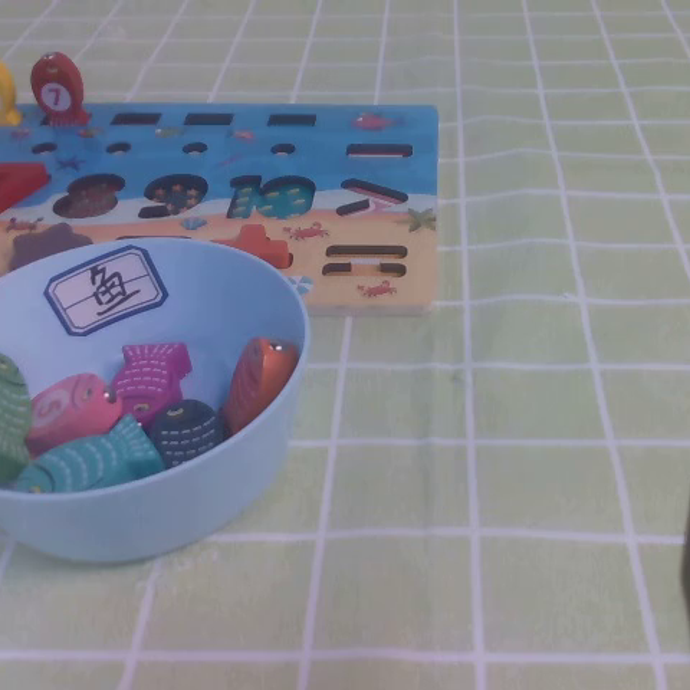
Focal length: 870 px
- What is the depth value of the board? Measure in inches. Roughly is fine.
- 17 inches.
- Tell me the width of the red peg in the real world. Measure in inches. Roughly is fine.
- 1 inch.
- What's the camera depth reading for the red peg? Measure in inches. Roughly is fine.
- 18 inches.
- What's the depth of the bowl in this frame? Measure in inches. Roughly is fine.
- 9 inches.
